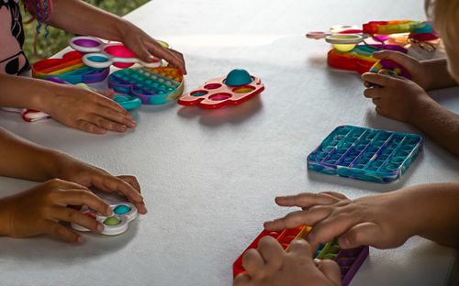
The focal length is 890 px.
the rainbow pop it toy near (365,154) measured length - 14 centimeters.
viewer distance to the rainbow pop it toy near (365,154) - 110 centimeters.
